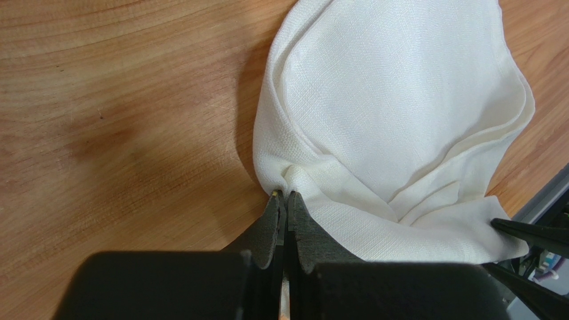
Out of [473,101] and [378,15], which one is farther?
[473,101]

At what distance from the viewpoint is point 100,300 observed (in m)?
0.030

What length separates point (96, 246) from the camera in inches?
4.59

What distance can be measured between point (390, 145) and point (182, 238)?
0.134 metres

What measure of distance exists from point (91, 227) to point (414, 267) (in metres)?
0.124

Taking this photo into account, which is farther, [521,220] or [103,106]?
[521,220]

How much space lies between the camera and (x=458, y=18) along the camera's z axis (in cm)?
18.7

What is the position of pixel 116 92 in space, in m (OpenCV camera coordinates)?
(-0.064, -0.026, 0.106)

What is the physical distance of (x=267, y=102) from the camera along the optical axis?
0.133 m

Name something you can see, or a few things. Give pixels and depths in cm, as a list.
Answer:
- napkin (401, 100): 17.9 cm

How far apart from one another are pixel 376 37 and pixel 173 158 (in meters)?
0.123

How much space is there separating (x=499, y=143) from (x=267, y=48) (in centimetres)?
20.3

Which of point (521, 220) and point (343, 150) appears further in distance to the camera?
point (521, 220)

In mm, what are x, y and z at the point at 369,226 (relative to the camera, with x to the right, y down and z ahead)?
(46, 37, 166)

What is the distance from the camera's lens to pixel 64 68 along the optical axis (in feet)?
0.316

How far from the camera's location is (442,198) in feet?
0.712

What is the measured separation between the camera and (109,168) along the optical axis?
11.1 centimetres

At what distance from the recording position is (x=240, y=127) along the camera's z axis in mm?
134
